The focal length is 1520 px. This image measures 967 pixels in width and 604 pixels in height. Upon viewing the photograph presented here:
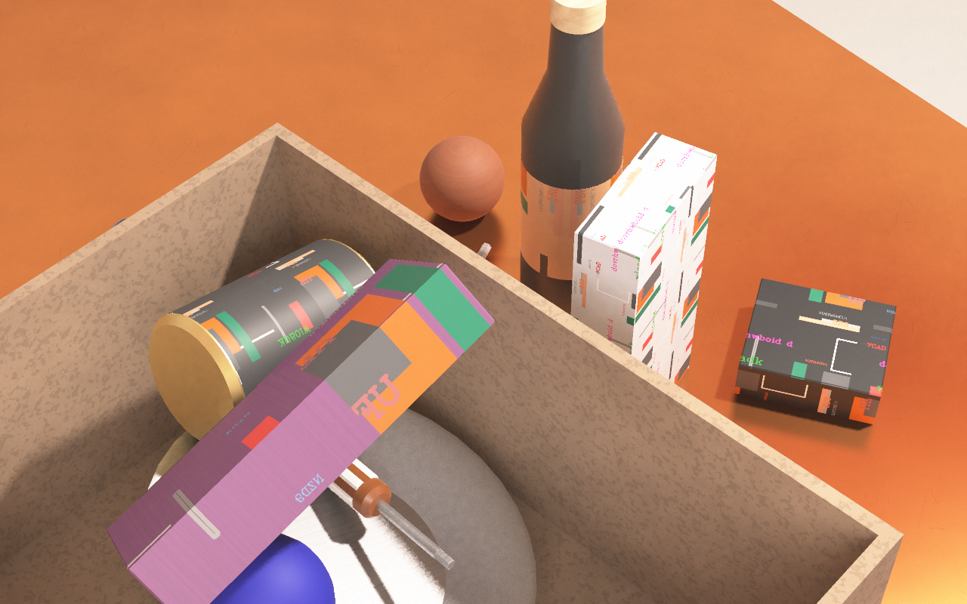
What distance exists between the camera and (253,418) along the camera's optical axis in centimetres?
67.4

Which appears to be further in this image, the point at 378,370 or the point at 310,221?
the point at 310,221

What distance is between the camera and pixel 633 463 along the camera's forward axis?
753 mm

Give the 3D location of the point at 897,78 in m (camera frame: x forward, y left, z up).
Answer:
(2.176, -0.594, 0.320)

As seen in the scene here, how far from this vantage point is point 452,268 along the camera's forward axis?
0.773m

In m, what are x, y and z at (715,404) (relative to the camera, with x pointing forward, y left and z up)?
(0.913, -0.139, -0.062)

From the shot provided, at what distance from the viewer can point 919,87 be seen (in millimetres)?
2162

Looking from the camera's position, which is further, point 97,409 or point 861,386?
point 861,386

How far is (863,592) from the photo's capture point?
642 mm

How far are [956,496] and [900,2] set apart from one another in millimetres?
1585

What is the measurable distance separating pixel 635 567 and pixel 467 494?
0.322 ft

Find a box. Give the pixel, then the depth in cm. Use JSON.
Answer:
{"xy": [816, 350], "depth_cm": 90.5}

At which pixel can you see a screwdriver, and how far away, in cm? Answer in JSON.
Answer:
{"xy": [376, 503], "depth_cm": 77.3}

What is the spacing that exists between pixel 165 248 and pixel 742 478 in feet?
1.073

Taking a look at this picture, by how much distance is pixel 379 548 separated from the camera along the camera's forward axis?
789mm

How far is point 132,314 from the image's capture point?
81.3cm

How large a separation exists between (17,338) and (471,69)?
48.0cm

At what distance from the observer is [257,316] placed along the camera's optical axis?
746 millimetres

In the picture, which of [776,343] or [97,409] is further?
[776,343]
